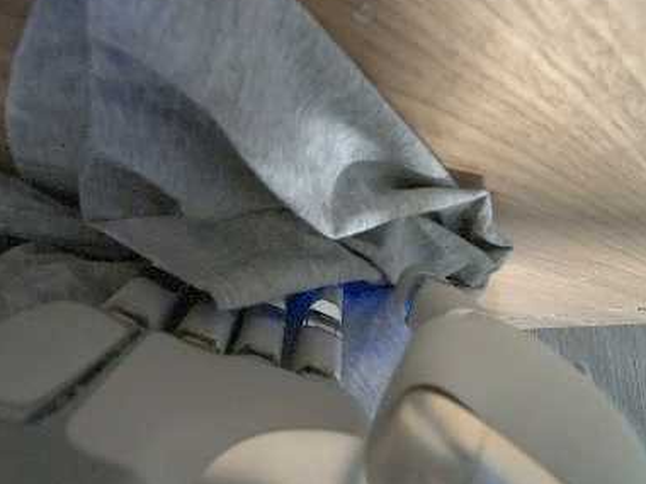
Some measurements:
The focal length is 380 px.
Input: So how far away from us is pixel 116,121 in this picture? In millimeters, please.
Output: Approximately 82 millimeters
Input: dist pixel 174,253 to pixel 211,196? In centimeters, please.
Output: Approximately 1.7 centimeters
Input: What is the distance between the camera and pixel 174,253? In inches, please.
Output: Approximately 3.8 inches
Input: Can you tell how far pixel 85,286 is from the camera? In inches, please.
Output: Approximately 3.9 inches
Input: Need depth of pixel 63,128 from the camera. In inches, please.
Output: Approximately 3.4 inches
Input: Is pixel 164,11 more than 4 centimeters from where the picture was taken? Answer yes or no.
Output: Yes
